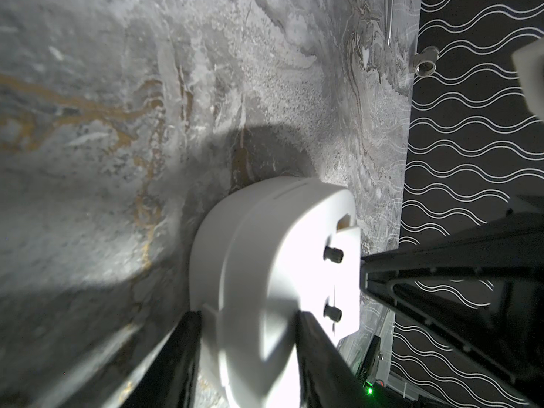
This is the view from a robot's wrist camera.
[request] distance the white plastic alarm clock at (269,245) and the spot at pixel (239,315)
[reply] I'd say 2.3 centimetres.
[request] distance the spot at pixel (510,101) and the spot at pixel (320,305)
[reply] I'd say 55.5 centimetres.
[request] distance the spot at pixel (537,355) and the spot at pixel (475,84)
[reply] I'd say 49.5 centimetres.
